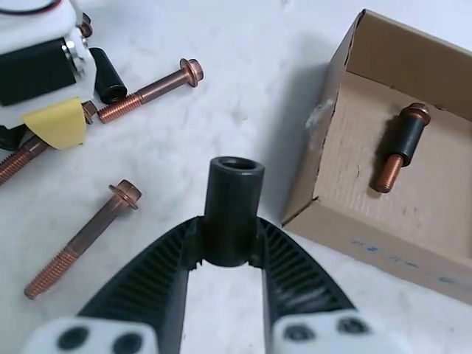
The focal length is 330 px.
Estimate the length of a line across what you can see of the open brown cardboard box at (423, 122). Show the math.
True size ≈ 15.4 cm
Edges: (369, 263), (454, 45)
Size in pixels = sqrt((454 - 369)^2 + (263 - 45)^2) = 234 px
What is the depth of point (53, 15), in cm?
12.5
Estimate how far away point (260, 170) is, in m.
0.112
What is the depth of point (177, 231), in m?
0.115
